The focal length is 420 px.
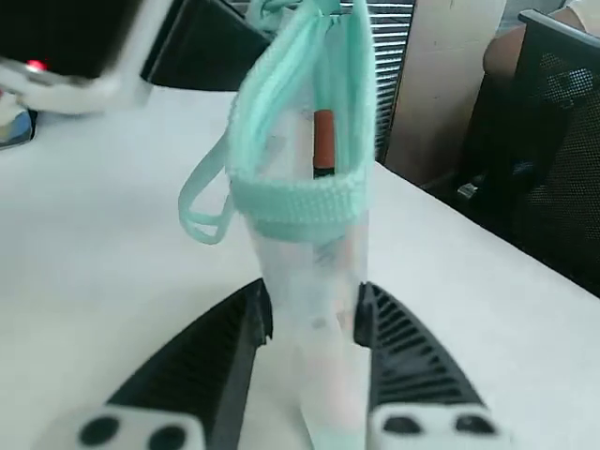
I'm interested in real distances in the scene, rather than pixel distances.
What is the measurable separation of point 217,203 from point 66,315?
0.517 feet

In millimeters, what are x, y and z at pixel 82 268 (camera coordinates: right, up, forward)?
(-163, -31, 306)

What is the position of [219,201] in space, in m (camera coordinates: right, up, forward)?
(-0.083, 0.023, 0.393)

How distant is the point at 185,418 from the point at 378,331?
52 millimetres

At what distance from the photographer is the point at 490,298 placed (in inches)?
14.27

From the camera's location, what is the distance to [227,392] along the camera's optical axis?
9.0 cm

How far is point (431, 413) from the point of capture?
77mm

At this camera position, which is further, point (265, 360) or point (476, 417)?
point (265, 360)

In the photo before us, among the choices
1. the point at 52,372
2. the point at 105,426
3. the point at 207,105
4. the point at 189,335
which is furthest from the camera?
the point at 207,105

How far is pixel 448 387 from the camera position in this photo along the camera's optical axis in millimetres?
86

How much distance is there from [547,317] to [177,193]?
34.2cm

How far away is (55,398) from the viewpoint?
0.235m

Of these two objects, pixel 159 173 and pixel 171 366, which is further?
pixel 159 173

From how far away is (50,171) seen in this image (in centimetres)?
38.0

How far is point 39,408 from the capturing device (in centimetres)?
22.9

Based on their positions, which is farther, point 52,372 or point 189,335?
point 52,372

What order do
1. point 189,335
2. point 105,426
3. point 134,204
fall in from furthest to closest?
point 134,204 > point 189,335 > point 105,426

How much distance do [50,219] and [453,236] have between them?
0.358 meters

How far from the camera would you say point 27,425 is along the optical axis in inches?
8.70

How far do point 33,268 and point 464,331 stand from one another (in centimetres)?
32.0

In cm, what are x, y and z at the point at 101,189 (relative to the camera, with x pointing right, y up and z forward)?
(-18.2, 3.1, 37.4)

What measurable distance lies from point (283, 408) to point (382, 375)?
0.185m

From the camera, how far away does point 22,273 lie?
29.2 centimetres
